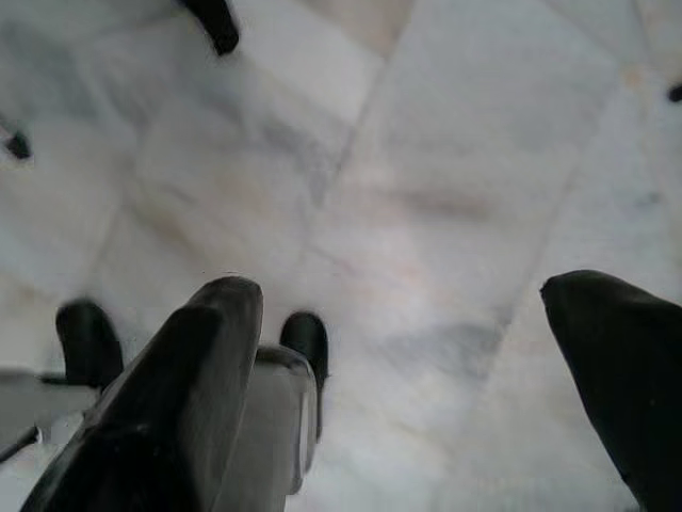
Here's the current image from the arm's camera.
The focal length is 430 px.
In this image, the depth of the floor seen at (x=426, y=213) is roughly 64.7 cm.
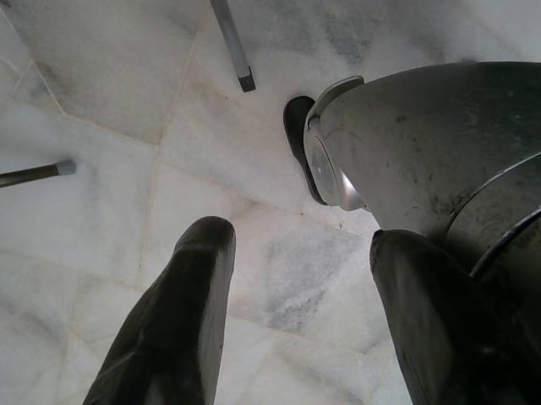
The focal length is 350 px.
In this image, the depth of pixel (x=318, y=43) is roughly 55.7 cm.
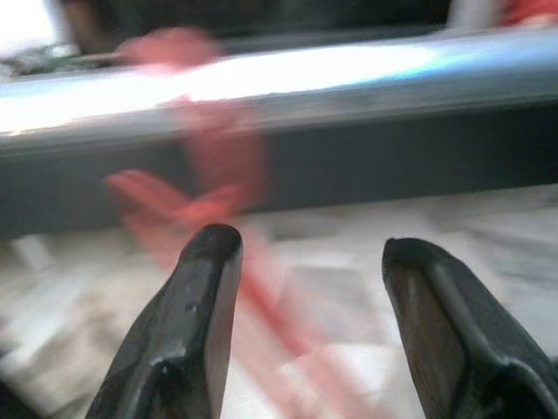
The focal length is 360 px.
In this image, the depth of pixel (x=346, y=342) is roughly 93.0 cm.
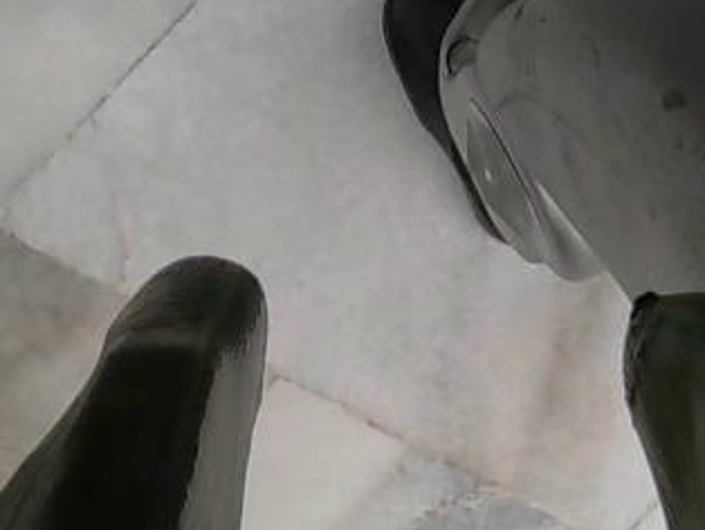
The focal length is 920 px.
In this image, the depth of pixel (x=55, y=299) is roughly 65.3 cm.
